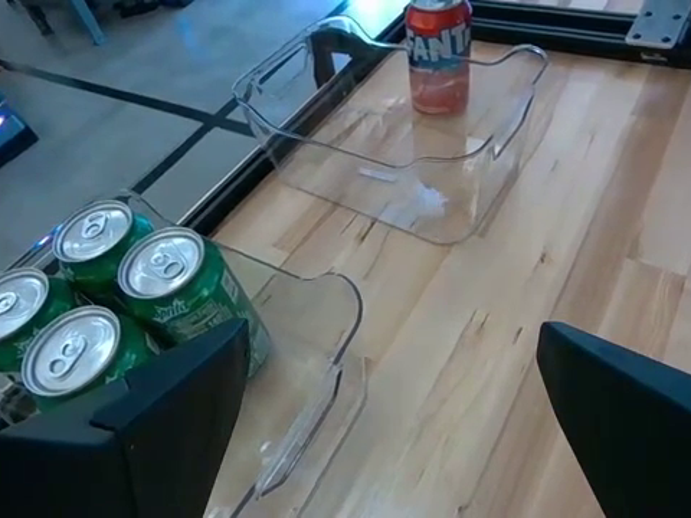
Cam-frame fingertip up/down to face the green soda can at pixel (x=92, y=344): Down
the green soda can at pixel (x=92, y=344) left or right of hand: Left
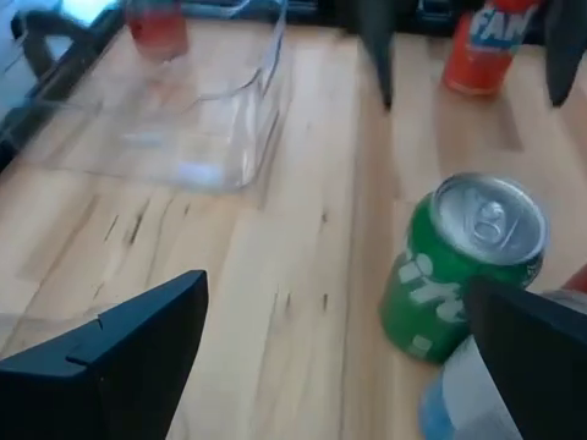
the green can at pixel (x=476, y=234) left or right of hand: Right
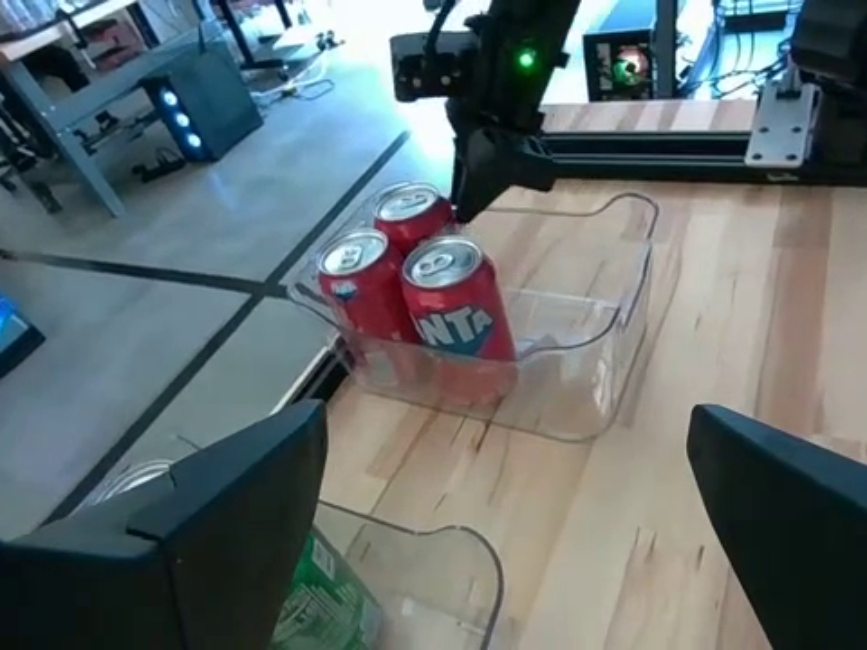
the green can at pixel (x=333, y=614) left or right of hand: Left
